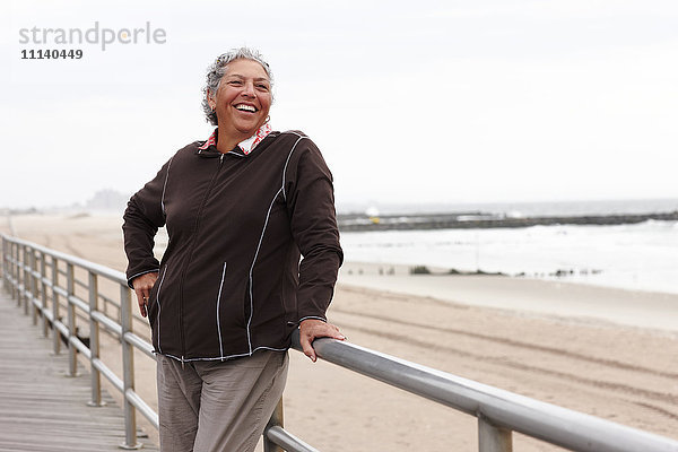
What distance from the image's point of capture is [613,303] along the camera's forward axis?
1387 centimetres

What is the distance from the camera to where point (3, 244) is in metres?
10.8

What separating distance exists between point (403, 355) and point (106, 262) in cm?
1544

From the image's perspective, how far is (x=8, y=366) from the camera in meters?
5.75

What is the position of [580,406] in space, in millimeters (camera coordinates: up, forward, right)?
(-1557, 6770, 2084)

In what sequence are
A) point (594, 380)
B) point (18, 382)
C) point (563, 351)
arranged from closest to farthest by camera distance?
point (18, 382)
point (594, 380)
point (563, 351)

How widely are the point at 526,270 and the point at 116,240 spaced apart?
2544cm

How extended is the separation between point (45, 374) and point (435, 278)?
13923 mm

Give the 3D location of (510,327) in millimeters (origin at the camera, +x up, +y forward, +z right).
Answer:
(-1421, 11008, 2405)

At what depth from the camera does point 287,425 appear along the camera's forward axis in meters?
5.55

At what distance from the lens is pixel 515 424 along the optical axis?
1.04 meters

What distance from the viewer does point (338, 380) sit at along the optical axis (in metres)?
7.36

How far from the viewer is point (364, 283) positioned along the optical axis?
706 inches

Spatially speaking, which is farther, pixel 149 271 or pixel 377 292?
pixel 377 292

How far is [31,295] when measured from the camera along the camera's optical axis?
757cm

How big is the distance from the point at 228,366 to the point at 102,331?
837 cm

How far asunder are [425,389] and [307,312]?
473mm

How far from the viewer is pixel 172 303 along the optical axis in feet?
6.15

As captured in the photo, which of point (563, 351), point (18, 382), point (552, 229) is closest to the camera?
point (18, 382)

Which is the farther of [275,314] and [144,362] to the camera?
[144,362]

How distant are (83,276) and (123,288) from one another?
45.9ft

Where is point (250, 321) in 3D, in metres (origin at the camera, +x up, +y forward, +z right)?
(-0.22, 1.79, -0.20)

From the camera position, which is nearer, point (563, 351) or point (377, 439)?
point (377, 439)
